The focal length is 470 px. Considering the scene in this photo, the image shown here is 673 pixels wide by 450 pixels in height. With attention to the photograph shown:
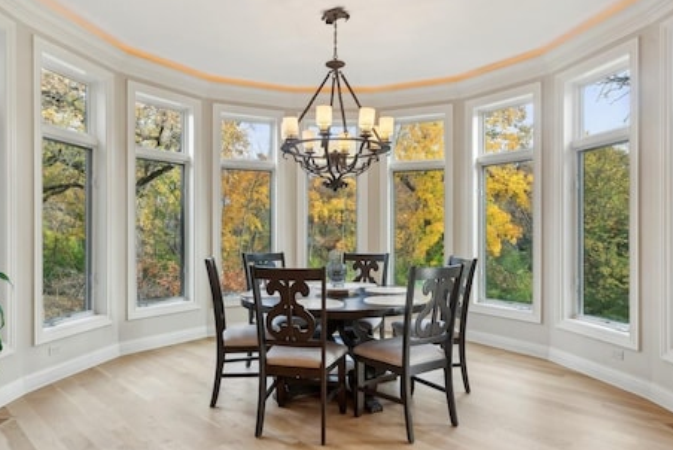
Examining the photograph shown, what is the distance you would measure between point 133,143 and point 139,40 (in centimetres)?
91

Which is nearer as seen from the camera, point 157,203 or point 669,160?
point 669,160

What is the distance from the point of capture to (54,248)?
3868 mm

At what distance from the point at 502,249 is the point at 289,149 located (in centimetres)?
254

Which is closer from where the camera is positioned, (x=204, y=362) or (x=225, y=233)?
(x=204, y=362)

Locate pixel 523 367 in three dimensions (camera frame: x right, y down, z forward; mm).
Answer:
(1592, 1210, 3954)

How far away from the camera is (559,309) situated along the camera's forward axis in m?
4.11

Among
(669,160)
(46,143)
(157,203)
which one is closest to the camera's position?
(669,160)

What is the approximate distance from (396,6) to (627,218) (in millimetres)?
2334

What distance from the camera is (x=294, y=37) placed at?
13.0 feet

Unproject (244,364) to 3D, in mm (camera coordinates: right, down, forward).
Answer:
(-786, 1204, 4086)

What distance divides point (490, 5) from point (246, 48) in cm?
208

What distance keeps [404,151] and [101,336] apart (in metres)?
3.56

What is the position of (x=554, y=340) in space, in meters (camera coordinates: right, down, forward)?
(1.95, 1.03, 4.15)

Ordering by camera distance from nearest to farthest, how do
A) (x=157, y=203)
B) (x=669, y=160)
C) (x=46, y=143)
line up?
(x=669, y=160), (x=46, y=143), (x=157, y=203)

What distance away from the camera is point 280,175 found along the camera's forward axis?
214 inches

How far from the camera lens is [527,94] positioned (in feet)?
14.5

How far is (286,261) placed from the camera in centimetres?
544

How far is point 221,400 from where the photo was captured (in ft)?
10.7

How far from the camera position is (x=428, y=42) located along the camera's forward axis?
160 inches

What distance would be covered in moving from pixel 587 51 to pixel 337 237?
307cm

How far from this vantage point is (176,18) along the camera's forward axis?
12.0 ft

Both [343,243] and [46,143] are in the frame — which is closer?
[46,143]
